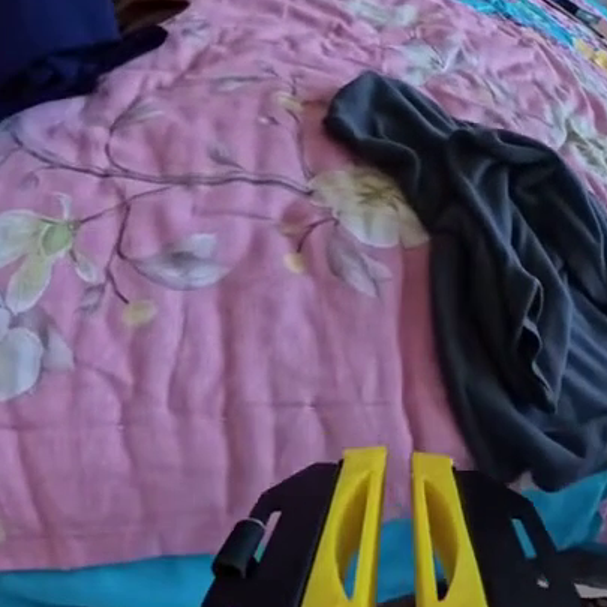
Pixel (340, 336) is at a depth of 10 inches.
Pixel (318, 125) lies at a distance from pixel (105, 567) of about 14 inches.
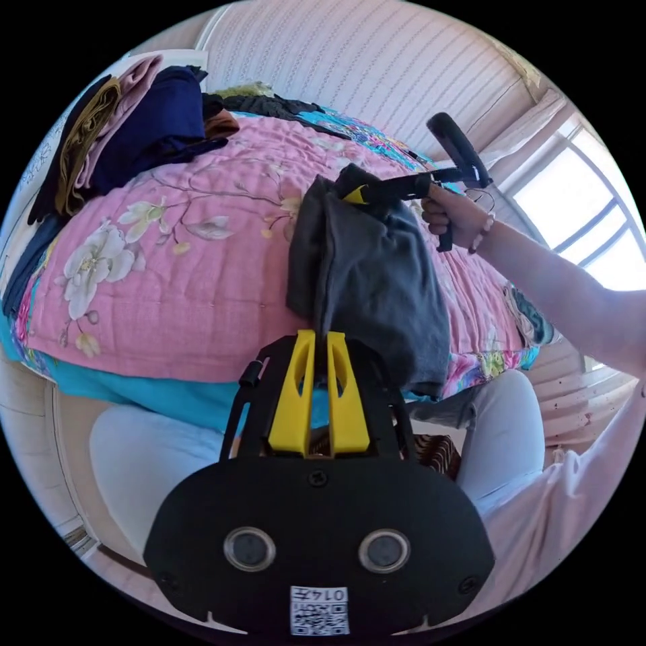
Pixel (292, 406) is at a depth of 3 inches.
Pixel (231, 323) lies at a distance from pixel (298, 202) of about 8 inches.
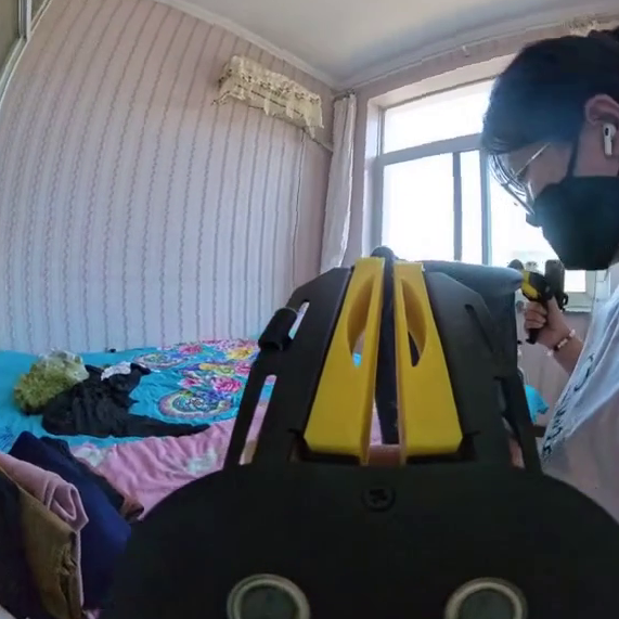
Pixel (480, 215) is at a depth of 80 inches.
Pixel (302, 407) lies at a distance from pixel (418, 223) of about 107 inches.
